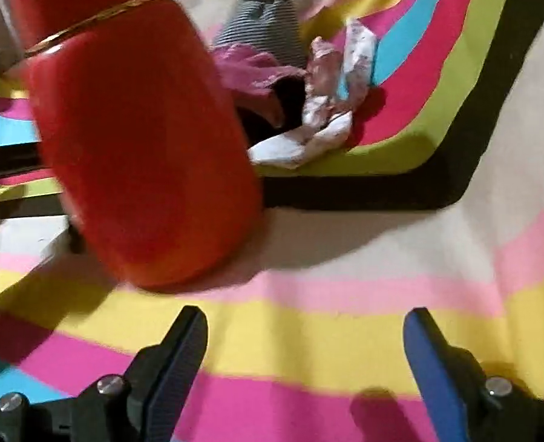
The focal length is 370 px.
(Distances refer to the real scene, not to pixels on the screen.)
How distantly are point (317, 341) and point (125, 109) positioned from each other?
6.42 inches

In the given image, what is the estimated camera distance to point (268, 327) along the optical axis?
0.697 feet

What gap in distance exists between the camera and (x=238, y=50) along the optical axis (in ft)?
1.160

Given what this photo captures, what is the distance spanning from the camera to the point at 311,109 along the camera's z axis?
329mm

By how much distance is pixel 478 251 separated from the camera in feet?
0.633

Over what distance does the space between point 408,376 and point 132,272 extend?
184 millimetres

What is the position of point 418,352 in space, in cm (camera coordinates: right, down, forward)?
(4.4, 4.0, 10.3)

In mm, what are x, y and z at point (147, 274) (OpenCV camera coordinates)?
(-84, 36, 241)

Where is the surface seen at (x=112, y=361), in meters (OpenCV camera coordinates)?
(-0.107, 0.092, 0.218)

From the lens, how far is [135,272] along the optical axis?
0.241 m

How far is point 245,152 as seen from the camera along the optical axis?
0.811ft

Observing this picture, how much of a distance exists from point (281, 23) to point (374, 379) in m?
0.371

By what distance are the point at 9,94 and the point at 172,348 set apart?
755mm

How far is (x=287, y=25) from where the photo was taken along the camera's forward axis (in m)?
0.386

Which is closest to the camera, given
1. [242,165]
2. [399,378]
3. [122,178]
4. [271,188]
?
[399,378]

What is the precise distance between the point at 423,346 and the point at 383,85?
0.953ft

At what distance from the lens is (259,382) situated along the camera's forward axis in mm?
186

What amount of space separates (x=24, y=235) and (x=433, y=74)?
0.452m

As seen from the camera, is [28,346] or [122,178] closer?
[122,178]

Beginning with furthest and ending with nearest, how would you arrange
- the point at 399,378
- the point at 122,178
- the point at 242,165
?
the point at 242,165, the point at 122,178, the point at 399,378

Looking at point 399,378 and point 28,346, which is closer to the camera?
point 399,378

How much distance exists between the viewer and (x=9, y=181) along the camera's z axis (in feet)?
1.647

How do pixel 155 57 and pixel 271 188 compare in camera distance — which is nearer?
pixel 155 57
